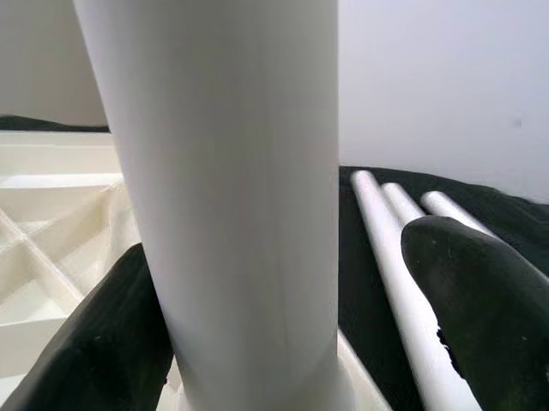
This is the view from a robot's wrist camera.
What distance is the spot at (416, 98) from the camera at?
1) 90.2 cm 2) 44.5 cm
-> 2) 44.5 cm
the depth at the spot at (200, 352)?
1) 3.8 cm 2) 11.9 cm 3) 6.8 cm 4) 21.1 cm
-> 3) 6.8 cm
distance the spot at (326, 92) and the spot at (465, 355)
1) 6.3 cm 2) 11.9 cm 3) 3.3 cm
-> 1) 6.3 cm
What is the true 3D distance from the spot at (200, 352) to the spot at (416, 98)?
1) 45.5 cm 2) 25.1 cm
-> 1) 45.5 cm
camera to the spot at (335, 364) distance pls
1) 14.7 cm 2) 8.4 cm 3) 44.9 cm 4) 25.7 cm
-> 2) 8.4 cm
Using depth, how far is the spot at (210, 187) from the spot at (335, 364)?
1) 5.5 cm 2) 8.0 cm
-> 1) 5.5 cm
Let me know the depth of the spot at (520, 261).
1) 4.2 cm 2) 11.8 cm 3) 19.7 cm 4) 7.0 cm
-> 4) 7.0 cm
